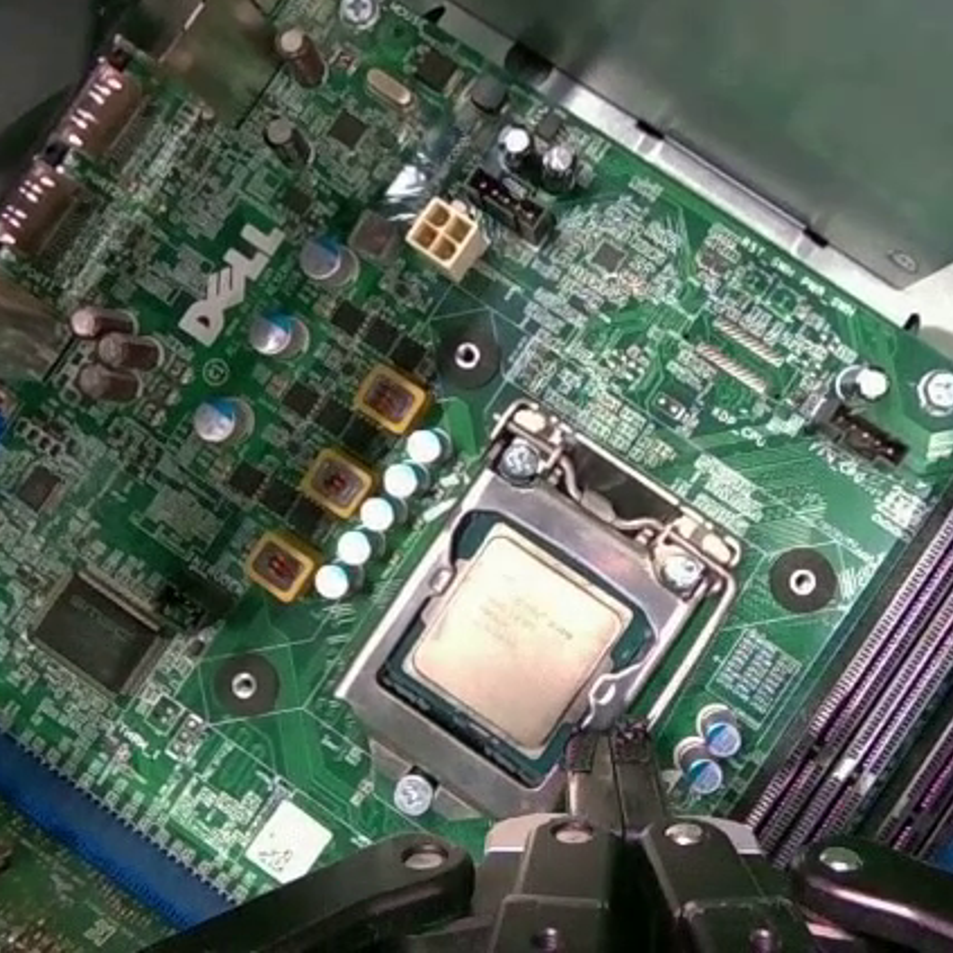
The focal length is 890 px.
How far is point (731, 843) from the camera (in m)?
0.109
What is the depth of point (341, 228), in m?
0.172
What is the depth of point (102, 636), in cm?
16.7
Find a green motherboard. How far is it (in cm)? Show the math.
Pixel: (618, 309)
Endpoints: (177, 860), (628, 153)
Apparent size = √((628 - 177)² + (860 - 153)²) = 839 px
Physical size ≈ 15.9 cm
Depth = focal length · physical size / apparent size = 890 · 15.9 / 839 = 16.9 cm
